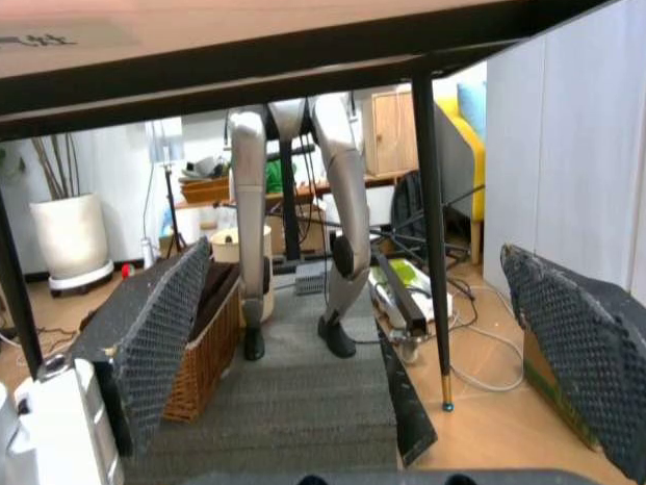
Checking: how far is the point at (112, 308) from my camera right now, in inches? About 3.3 inches
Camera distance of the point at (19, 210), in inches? About 100.7 inches
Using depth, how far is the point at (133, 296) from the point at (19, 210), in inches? About 133.3 inches
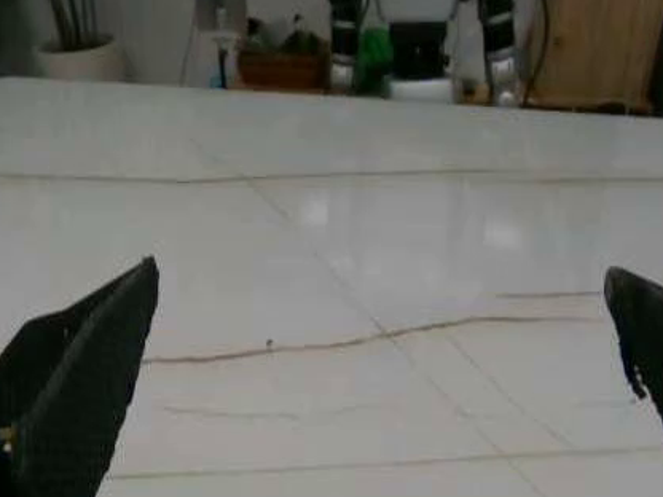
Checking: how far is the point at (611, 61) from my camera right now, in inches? About 80.6 inches
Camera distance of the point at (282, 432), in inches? About 14.7 inches
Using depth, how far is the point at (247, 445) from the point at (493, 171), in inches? About 18.3 inches
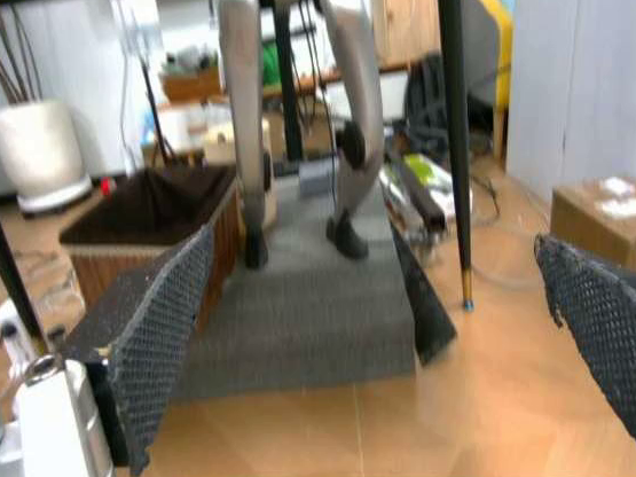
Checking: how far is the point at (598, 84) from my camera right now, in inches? About 44.1 inches
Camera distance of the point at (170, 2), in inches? About 91.0 inches
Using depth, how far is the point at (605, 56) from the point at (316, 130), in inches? About 53.6 inches
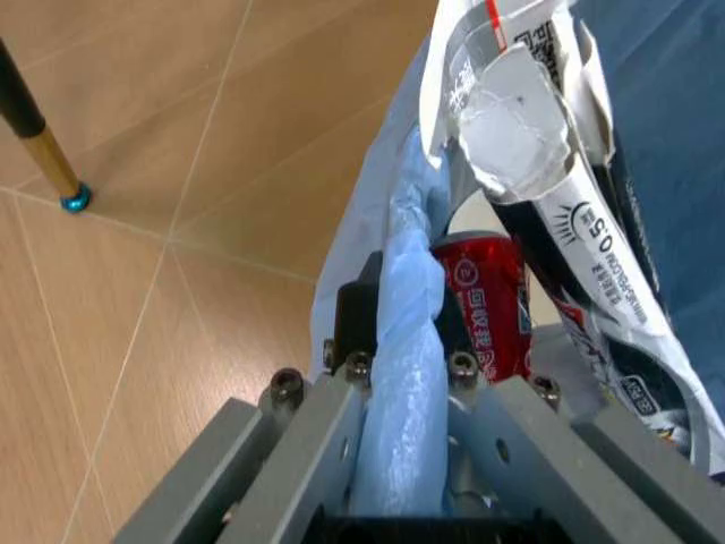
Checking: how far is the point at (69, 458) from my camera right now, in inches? About 14.8 inches
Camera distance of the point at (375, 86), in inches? About 21.0 inches
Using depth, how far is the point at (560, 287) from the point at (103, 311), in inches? About 18.7 inches
